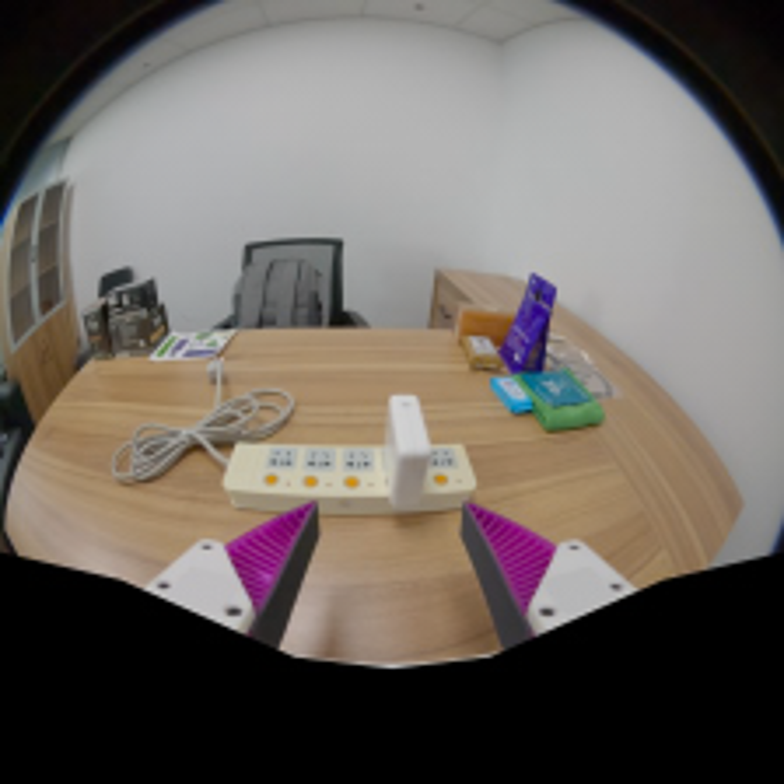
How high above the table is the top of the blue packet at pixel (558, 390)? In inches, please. 1.3 inches
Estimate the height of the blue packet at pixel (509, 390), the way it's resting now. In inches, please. 0.9 inches
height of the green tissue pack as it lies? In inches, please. 1.2 inches
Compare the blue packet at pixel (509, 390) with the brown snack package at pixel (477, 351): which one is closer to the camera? The blue packet
